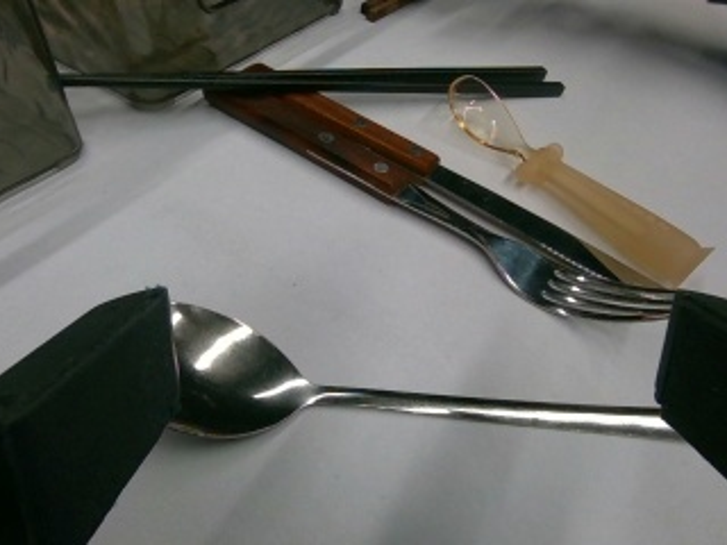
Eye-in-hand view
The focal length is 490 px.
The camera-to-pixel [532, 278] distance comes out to 17.6 centimeters.
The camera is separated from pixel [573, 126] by 25.1 centimeters.
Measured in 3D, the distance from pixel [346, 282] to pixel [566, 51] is 23.6 centimeters.
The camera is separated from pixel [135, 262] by 16.2 centimeters.
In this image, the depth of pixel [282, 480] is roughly 12.6 centimeters.
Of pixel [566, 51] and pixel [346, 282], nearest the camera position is pixel [346, 282].
